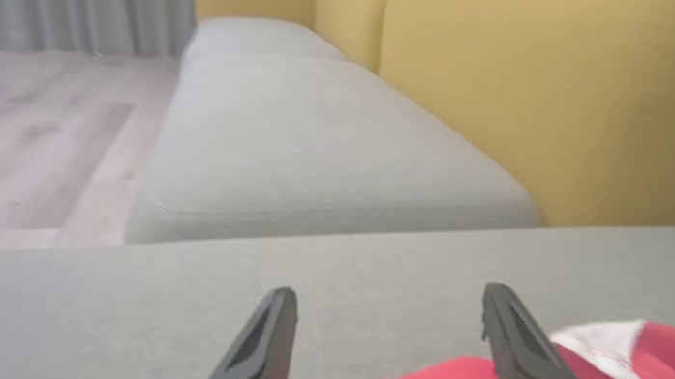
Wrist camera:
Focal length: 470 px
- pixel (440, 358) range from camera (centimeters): 27.3
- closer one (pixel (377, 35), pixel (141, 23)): pixel (377, 35)
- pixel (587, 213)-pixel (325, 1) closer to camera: pixel (587, 213)
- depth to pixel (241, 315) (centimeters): 31.3
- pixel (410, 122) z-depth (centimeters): 90.4
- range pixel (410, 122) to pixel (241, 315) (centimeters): 65.8
